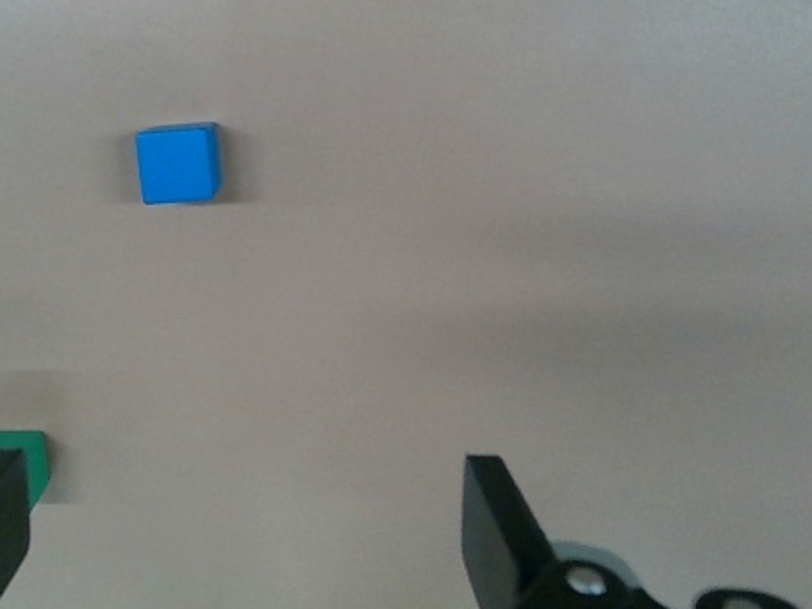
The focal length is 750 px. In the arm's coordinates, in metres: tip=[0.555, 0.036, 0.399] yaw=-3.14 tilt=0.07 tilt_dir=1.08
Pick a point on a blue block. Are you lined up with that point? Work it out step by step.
Blue block: at (178, 155)
Where the gripper would land: (299, 188)
Error right in the picture ~ -0.080 m
Error up in the picture ~ 0.030 m
Picture right, in the arm's axes = (cos(yaw), sin(yaw)) = (cos(-3.14), sin(-3.14)) = (-1.000, -0.002)
Picture up, in the arm's axes = (-sin(yaw), cos(yaw)) = (0.002, -1.000)
Move = error right * picture right + error up * picture up = -0.080 * (-1.000, -0.002) + 0.030 * (0.002, -1.000) = (0.080, -0.030) m
New position = tip + move = (0.555, 0.036) + (0.080, -0.030) = (0.635, 0.006) m
Distance to move = sqrt(0.080**2 + (-0.030)**2) = 0.085 m
Lined up (within 0.02 m)? 0.085 >= 0.02, so no
